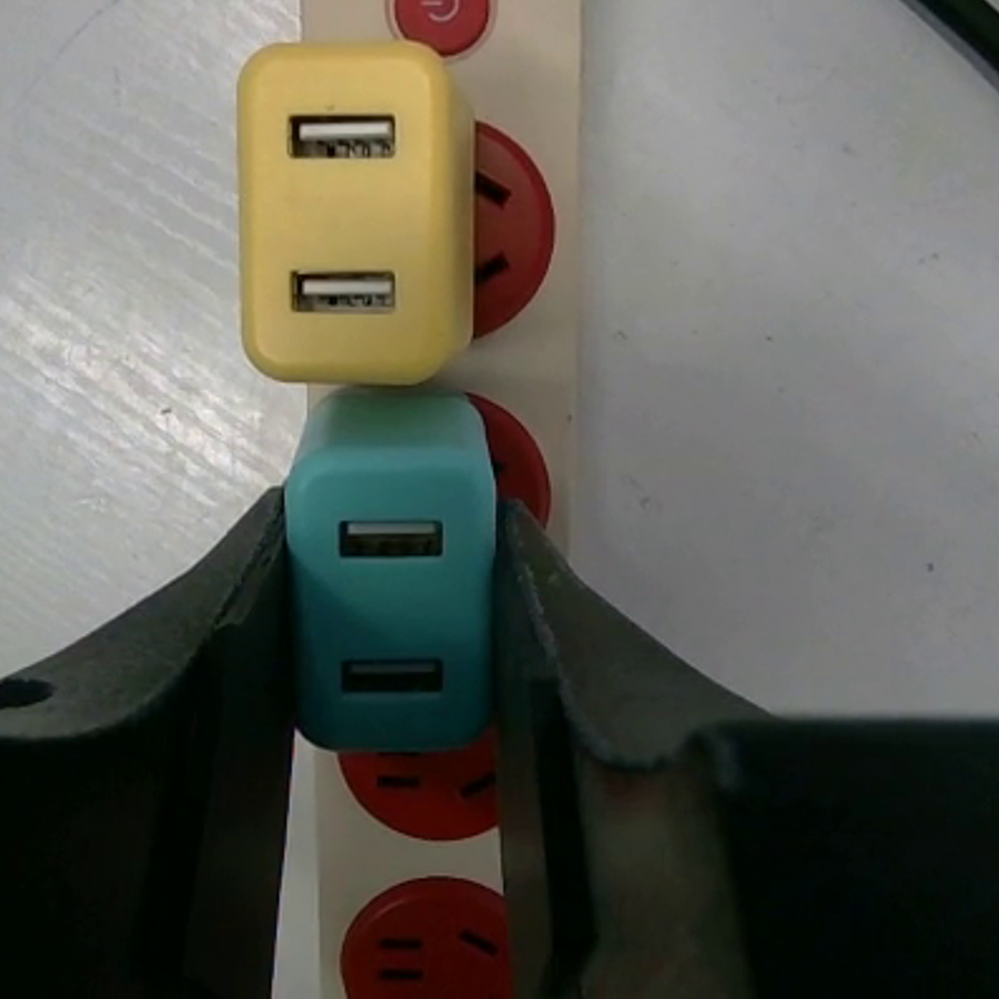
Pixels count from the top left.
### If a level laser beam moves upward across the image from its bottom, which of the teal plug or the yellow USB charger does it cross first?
The teal plug

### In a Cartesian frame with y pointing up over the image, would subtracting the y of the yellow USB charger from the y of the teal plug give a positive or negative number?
Negative

